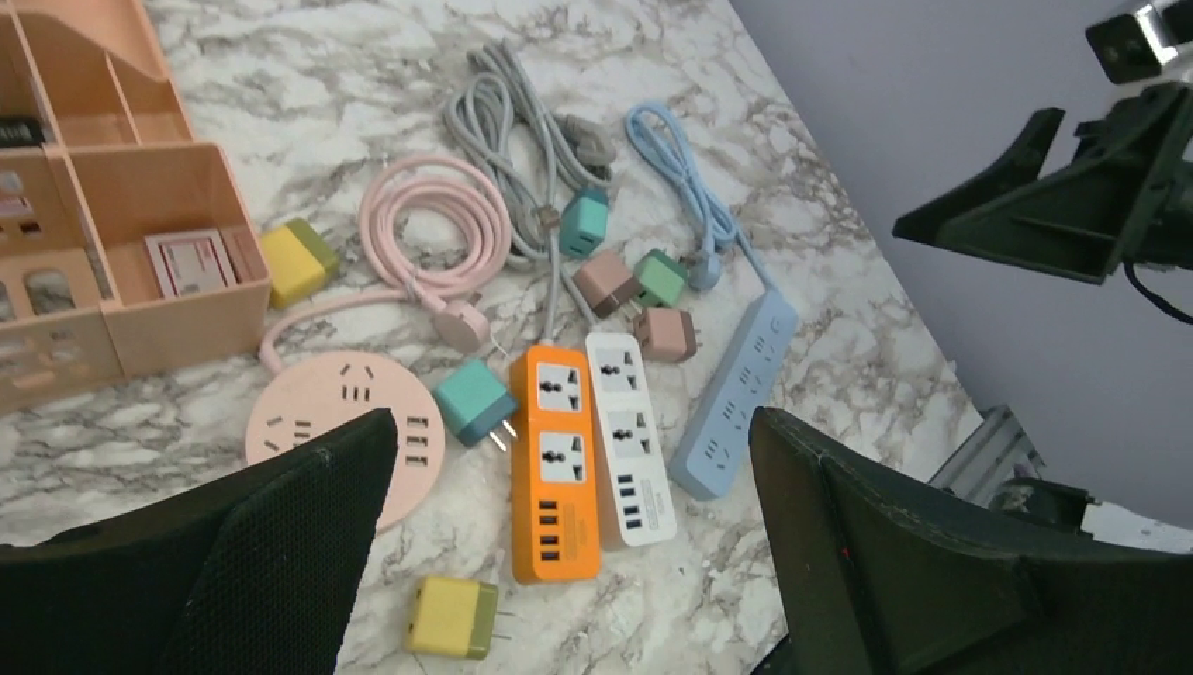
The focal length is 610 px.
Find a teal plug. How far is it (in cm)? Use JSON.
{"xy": [585, 214], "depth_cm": 49.4}
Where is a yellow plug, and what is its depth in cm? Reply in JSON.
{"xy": [300, 256], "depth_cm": 37.5}
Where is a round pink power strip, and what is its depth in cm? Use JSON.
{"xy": [345, 383], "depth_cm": 35.7}
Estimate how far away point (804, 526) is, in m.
0.113
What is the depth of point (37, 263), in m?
0.322
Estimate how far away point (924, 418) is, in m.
0.703
